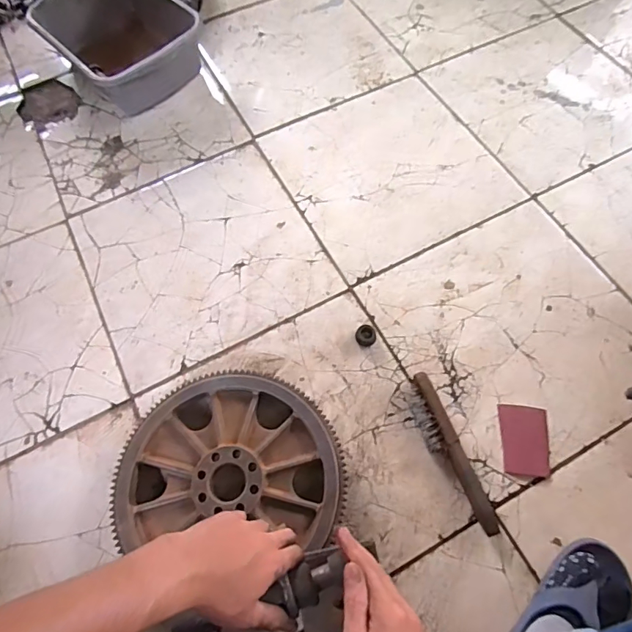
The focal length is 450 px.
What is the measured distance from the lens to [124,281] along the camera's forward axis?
0.815 metres

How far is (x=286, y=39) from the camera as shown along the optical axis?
1061mm

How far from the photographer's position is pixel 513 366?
2.389ft

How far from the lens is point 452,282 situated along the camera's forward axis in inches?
31.14

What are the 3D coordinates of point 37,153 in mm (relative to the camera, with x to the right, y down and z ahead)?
(-575, -335, 936)

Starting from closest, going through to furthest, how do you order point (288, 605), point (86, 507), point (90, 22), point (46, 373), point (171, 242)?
point (288, 605)
point (86, 507)
point (46, 373)
point (171, 242)
point (90, 22)

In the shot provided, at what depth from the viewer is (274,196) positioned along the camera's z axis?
34.85 inches

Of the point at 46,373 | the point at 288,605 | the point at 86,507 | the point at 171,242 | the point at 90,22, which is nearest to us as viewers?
the point at 288,605

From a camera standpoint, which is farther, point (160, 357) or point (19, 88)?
point (19, 88)

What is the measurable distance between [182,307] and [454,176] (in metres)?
0.576

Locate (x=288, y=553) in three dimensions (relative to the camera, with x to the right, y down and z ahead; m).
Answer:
(-0.025, 0.216, 0.411)

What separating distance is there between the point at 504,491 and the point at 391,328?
0.293 meters

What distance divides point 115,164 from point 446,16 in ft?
2.745

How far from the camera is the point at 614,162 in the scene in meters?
0.887

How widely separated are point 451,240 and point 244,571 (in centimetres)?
65.4

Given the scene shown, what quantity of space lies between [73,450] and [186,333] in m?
0.244

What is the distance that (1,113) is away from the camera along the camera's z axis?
39.37 inches

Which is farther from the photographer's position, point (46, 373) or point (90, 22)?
point (90, 22)

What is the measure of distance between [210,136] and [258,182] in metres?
0.159

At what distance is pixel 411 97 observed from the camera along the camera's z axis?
0.976 meters

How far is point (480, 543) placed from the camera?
0.623 metres

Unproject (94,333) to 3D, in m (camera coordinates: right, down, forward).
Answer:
(-0.376, 0.031, 0.771)

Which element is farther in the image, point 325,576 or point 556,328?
point 556,328
